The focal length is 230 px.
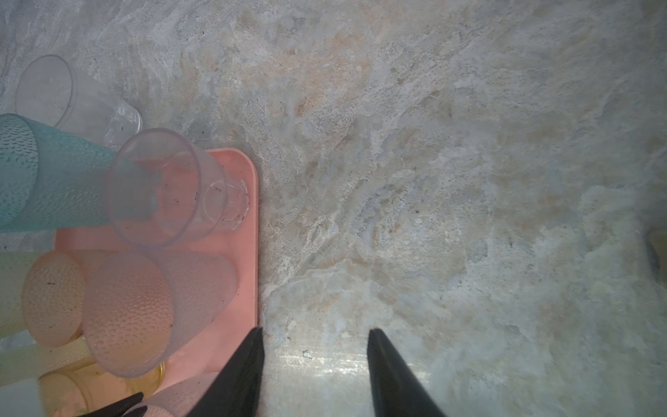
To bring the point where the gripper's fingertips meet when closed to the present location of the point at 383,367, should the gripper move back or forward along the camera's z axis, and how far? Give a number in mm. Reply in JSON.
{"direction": "back", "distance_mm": 20}

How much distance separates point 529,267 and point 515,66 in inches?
6.55

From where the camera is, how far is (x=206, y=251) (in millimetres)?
257

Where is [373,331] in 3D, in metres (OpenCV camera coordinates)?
(0.024, 0.048, 0.098)

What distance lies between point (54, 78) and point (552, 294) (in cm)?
47.9

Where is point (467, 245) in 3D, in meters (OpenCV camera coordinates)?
(0.135, 0.031, 0.207)

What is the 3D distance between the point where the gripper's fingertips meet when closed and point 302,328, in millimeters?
152

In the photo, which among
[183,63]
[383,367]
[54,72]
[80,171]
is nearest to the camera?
[383,367]

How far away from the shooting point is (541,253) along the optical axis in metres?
0.195

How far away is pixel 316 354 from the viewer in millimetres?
227

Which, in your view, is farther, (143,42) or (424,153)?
(143,42)

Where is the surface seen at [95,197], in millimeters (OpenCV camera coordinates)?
(-188, -9, 200)

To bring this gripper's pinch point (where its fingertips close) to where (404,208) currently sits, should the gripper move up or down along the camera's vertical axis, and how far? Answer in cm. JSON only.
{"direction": "up", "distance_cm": 5.0}

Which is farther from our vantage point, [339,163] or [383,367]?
[339,163]

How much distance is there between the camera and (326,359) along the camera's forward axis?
225mm

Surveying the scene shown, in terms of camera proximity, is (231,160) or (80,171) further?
(231,160)

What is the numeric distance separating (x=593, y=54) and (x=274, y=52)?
0.291 m

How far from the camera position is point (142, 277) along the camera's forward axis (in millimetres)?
156

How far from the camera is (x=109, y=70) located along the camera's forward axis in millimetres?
312

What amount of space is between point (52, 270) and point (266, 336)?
0.655 ft

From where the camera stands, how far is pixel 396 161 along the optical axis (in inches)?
8.89

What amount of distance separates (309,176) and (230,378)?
192 mm

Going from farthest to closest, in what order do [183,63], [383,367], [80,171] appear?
[183,63] > [80,171] > [383,367]

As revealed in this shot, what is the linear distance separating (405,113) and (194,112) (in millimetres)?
237

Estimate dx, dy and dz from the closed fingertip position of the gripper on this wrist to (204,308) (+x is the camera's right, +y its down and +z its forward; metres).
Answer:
(-0.085, 0.023, 0.088)

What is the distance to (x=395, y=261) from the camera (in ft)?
0.719

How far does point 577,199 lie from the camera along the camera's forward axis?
193mm
